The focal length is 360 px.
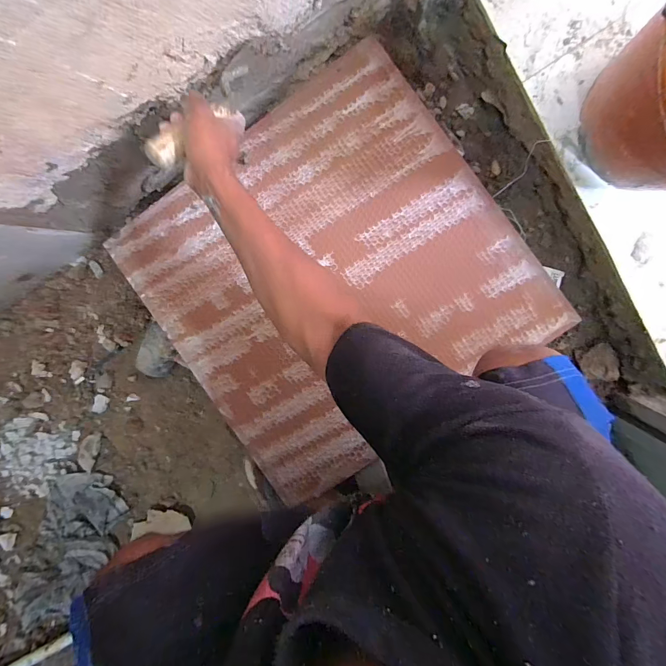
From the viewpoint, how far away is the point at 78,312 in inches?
28.23

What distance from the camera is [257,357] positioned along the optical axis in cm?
62.4

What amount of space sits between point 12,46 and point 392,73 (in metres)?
0.517

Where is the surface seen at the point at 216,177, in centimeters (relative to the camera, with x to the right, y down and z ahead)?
(-13.2, -17.6, 39.4)

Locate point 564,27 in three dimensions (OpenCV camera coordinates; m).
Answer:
(0.310, -0.409, 0.467)

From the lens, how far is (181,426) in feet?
2.397

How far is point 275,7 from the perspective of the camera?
0.407 meters

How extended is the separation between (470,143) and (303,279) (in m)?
0.441

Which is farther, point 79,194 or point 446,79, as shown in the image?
point 446,79

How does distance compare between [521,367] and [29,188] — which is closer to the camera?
[521,367]

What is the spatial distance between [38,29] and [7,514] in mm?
991

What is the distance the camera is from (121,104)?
0.417m

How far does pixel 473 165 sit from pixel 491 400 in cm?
53.2

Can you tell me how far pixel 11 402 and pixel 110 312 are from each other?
0.294m

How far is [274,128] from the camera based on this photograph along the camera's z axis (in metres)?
0.602

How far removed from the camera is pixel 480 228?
1.962 ft

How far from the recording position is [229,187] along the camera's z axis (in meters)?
0.394

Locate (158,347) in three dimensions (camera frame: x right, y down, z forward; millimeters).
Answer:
(-323, 25, 652)

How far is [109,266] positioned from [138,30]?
1.558ft

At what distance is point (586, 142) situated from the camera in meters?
0.488

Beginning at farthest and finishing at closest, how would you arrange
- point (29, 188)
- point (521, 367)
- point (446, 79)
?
point (446, 79), point (29, 188), point (521, 367)

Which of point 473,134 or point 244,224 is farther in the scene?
point 473,134

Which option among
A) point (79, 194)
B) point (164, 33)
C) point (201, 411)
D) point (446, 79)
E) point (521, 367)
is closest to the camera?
point (521, 367)
